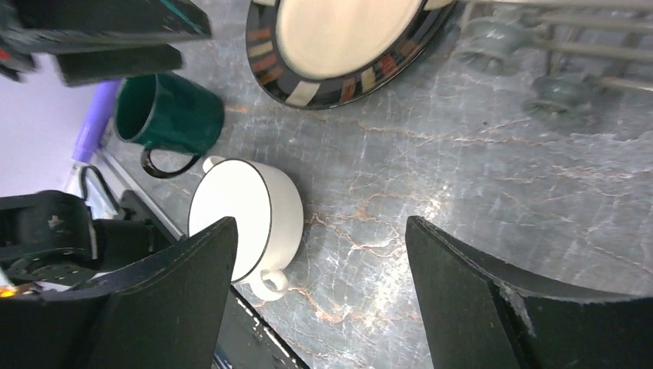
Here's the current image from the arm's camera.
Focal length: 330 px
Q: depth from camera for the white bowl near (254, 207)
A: 10.6 inches
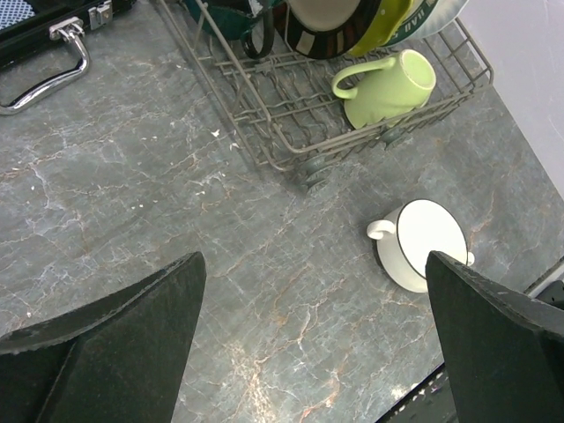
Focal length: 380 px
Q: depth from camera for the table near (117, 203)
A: 14.4 inches
